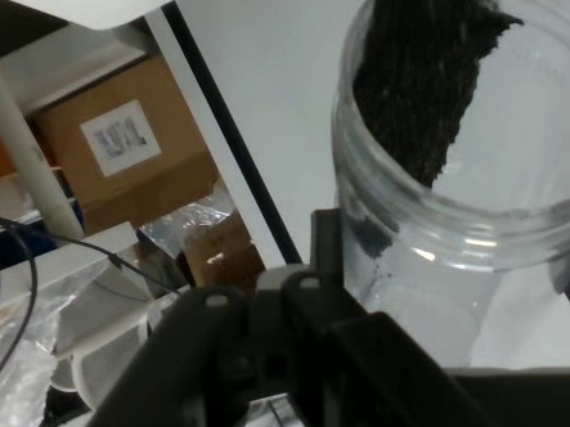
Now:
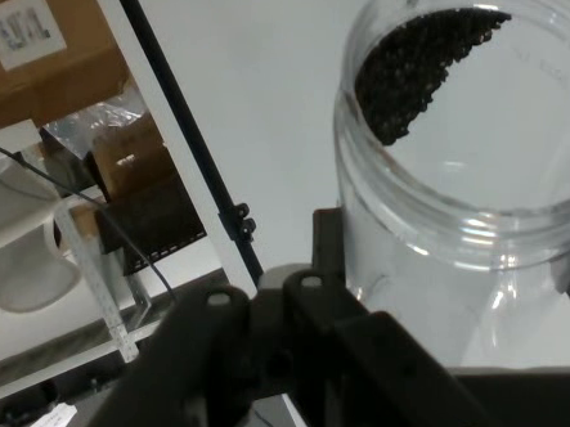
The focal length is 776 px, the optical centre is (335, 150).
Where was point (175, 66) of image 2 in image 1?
[261, 165]
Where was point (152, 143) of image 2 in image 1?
[240, 241]
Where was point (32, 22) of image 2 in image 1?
[130, 131]
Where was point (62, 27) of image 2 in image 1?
[157, 134]
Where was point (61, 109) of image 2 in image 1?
[155, 211]
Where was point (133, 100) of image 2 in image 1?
[222, 201]
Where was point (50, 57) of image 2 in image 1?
[146, 162]
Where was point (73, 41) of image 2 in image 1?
[167, 147]
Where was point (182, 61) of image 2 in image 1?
[267, 160]
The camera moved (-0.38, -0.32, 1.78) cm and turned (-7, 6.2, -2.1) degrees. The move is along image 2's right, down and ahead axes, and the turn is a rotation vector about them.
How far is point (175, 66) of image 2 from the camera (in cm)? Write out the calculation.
Match in image 1: (261, 165)
Lens distortion: small
Corrected for the turn = (261, 165) rotated by (7, -6.2, 2.1) degrees = (176, 65)
Disparity in x = 176 - 175 = 1 px, too small to triangulate
Depth by eye ~ 104.2 cm
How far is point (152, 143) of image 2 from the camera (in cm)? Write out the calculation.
Match in image 1: (240, 241)
Lens distortion: small
Corrected for the turn = (240, 241) rotated by (7, -6.2, 2.1) degrees = (153, 141)
Disparity in y = 141 - 143 = -2 px, too small to triangulate
Depth by eye ~ 166.4 cm
